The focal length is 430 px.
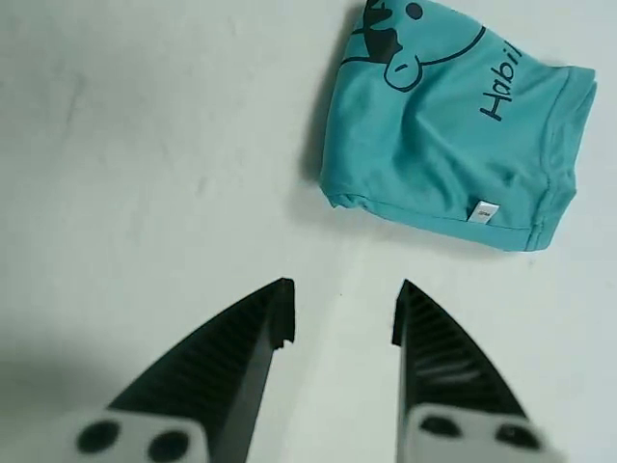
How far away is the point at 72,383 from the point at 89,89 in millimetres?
177

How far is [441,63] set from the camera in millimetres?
279

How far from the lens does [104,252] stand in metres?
0.27

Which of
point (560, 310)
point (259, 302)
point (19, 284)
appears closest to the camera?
point (259, 302)

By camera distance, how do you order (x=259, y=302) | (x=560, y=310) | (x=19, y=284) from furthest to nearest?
(x=560, y=310), (x=19, y=284), (x=259, y=302)

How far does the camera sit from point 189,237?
10.78 inches

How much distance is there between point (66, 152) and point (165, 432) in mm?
238

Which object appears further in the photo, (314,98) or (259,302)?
(314,98)

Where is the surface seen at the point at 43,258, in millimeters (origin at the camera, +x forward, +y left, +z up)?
(259, 163, -16)

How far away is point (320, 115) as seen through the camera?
287 millimetres

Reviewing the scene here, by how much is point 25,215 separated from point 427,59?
0.863ft

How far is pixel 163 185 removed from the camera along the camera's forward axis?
0.27 m

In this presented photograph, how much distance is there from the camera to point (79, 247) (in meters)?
0.26

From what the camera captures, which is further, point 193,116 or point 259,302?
point 193,116

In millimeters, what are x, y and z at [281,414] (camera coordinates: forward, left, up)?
(287, 25, -120)

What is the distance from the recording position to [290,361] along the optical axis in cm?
28.8

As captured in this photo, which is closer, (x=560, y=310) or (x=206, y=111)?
(x=206, y=111)

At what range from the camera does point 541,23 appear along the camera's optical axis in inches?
12.42

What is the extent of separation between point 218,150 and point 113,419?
219 mm

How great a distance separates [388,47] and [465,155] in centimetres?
8.2

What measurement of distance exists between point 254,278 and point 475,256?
6.18 inches

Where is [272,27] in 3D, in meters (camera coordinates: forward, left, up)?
(0.279, 0.030, 0.131)

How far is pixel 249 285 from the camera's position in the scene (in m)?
0.28
